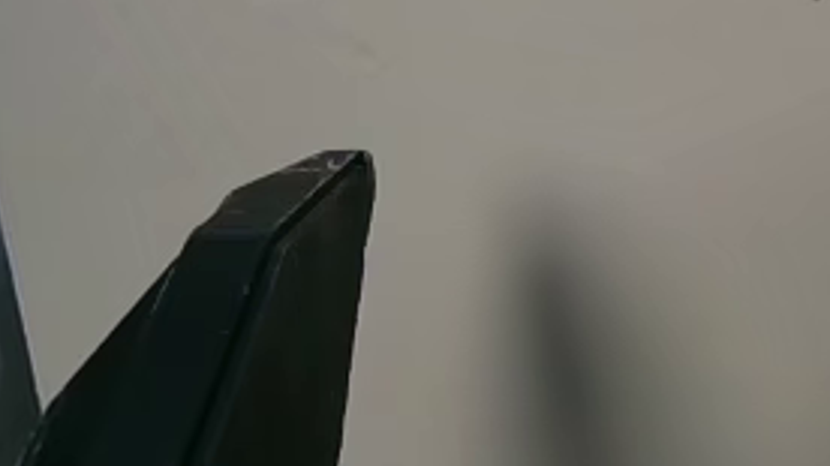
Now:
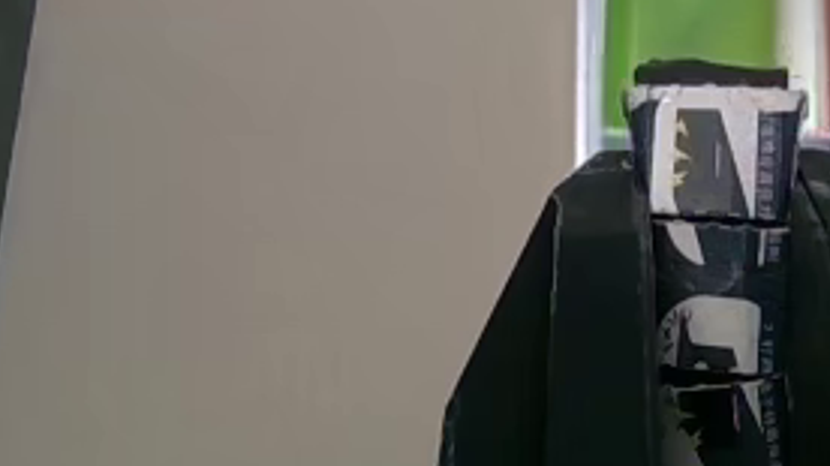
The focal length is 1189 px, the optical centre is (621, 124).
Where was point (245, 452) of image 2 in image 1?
out of view
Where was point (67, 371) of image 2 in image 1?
out of view
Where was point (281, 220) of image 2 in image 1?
out of view
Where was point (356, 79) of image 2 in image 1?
out of view
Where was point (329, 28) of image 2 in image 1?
out of view
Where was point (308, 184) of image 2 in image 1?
out of view
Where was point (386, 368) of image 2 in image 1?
out of view
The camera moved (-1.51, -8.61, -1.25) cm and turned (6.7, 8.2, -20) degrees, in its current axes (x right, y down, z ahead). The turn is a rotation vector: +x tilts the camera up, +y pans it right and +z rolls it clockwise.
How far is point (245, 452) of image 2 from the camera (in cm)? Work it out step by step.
Match in image 1: out of view, so can't triangulate
Depth by eye: about 17.1 cm
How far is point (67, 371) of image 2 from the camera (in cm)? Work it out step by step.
Match in image 1: out of view, so can't triangulate
Depth by eye: about 17.2 cm
